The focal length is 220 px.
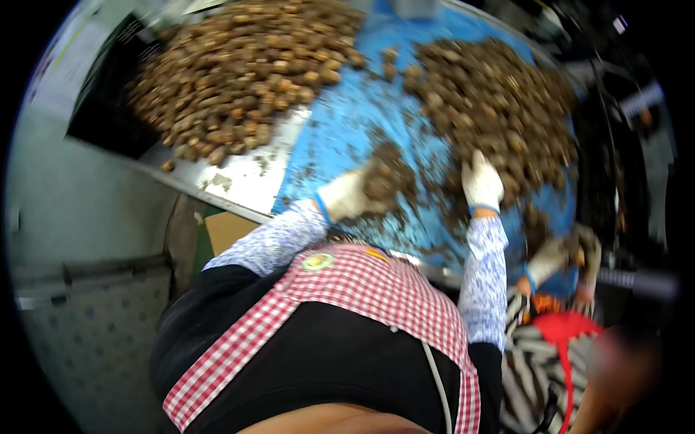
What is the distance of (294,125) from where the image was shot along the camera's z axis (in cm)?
55.3

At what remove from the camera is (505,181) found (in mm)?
430

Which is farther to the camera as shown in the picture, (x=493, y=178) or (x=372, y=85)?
(x=372, y=85)

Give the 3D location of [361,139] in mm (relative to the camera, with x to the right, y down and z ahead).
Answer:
(44, -191, 540)

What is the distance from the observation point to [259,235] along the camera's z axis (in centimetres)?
35.3

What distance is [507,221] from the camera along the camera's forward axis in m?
0.495

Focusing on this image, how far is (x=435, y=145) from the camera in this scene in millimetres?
521

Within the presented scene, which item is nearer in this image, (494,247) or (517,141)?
(494,247)

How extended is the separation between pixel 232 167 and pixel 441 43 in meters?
0.782

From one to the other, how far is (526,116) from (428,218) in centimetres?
41.5

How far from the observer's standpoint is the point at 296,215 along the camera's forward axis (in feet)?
1.234

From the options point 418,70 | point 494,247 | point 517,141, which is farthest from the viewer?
point 418,70

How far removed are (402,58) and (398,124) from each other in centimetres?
24.5

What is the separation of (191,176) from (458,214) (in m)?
0.776

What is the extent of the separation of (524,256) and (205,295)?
0.723 m

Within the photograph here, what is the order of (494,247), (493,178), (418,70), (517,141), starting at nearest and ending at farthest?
(494,247) < (493,178) < (517,141) < (418,70)

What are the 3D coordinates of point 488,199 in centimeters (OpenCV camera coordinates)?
(27.3, -3.0, 35.8)

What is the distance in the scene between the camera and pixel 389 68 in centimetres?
52.5

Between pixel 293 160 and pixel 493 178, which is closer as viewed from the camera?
pixel 493 178

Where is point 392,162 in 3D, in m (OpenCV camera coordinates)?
(0.118, -0.128, 0.525)

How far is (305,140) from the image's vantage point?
1.799 ft

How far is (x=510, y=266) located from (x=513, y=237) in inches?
3.24

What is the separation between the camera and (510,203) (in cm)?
42.6
